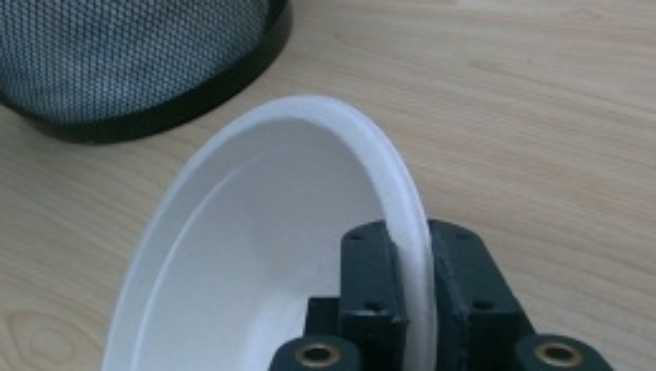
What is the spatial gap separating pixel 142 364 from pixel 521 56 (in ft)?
0.76

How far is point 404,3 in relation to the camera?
1.148 ft

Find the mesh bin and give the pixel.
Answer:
(102, 16)

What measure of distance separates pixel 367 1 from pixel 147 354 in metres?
0.26

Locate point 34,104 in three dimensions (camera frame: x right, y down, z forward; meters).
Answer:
(-0.160, -0.043, 0.312)

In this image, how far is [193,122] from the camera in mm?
313

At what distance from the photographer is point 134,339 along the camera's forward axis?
0.619 ft

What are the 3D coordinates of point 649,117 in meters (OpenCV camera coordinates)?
(0.143, -0.030, 0.237)

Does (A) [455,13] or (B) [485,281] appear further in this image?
(A) [455,13]

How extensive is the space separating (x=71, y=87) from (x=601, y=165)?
0.26 metres

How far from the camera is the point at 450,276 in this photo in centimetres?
8.3

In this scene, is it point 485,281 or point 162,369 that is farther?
point 162,369

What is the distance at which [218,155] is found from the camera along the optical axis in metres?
0.18

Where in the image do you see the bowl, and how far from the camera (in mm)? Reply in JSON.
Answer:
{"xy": [243, 271], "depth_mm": 191}

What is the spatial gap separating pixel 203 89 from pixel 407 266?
0.790 ft

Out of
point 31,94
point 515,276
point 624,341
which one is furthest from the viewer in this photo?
point 31,94

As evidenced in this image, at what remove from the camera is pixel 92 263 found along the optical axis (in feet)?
0.84

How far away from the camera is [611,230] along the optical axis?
0.665ft

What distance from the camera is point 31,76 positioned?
11.74 inches
